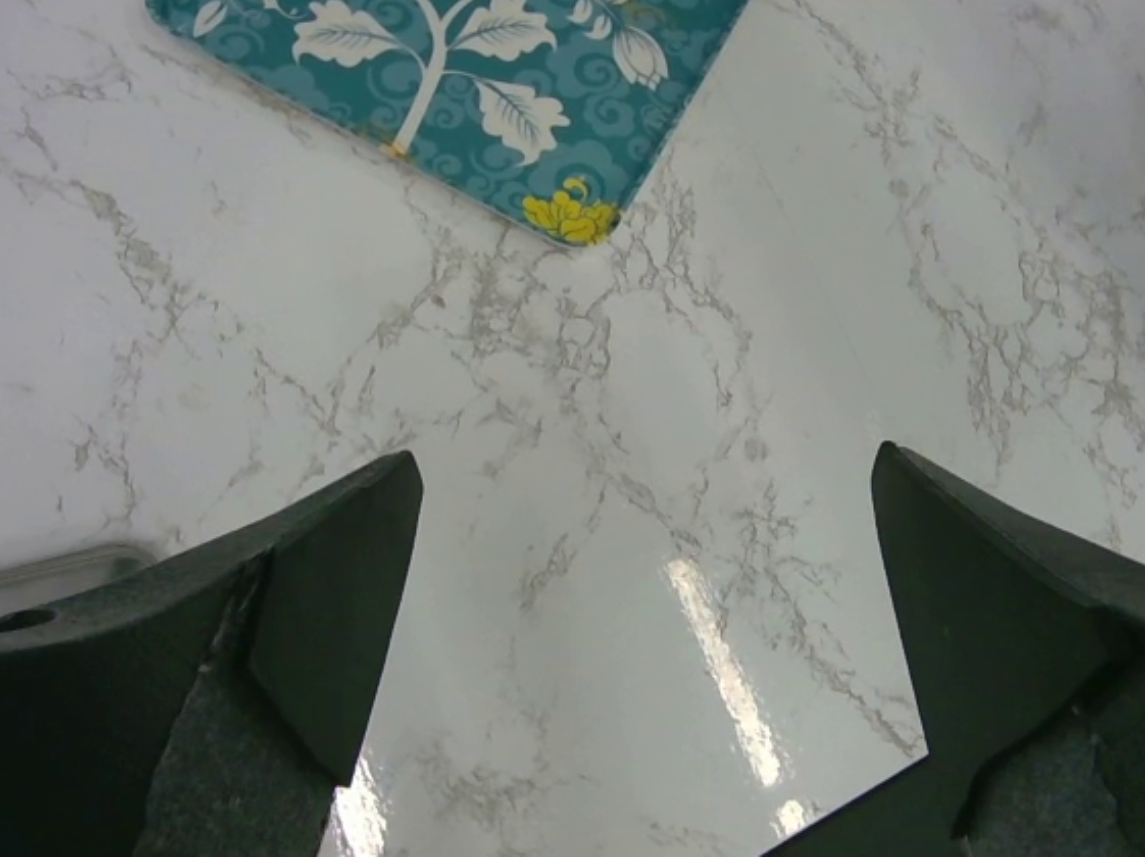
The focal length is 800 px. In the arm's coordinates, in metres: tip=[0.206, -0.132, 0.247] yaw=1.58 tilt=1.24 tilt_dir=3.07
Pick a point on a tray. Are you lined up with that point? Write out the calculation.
Tray: pixel (537, 86)
Spot straight below the gripper: (538, 586)
Gap right in the image ≈ -0.013 m
Gap up in the image ≈ 0.267 m
Image right, in the arm's axes = (cos(yaw), sin(yaw)) = (cos(1.58), sin(1.58)) = (-0.009, 1.000)
Image up, in the arm's axes = (-sin(yaw), cos(yaw)) = (-1.000, -0.009)
Move = gap right × image right + gap up × image up = -0.013 × (-0.009, 1.000) + 0.267 × (-1.000, -0.009) = (-0.267, -0.015) m
Goal = tip + move = (0.206, -0.132) + (-0.267, -0.015) = (-0.061, -0.147) m
Length of the move = √((-0.267)² + (-0.015)²) = 0.267 m
Lined up (within 0.02 m)? 0.267 ≥ 0.02, so no
